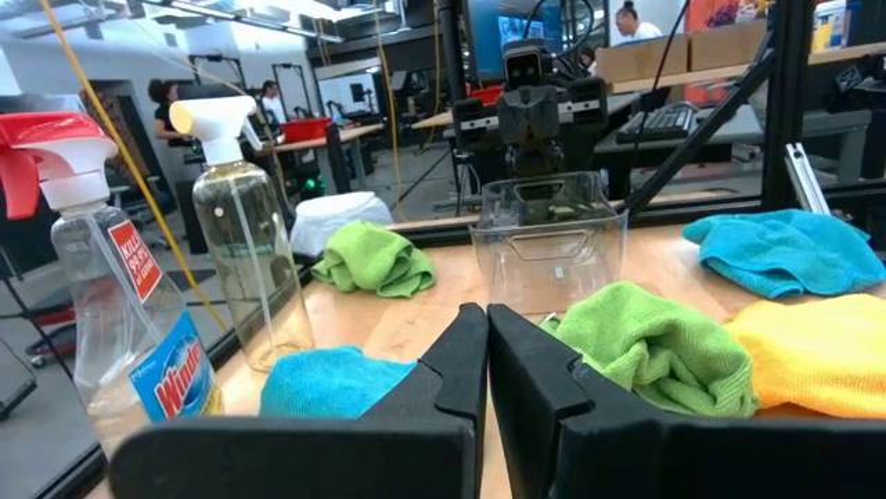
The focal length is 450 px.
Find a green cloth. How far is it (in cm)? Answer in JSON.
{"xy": [374, 262], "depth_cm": 62.9}
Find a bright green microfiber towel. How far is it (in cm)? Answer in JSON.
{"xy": [647, 340], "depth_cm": 29.2}
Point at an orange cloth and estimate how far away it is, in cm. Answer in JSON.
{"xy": [813, 341], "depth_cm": 32.1}
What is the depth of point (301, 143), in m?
5.117
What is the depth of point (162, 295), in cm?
32.9
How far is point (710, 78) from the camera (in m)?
2.278
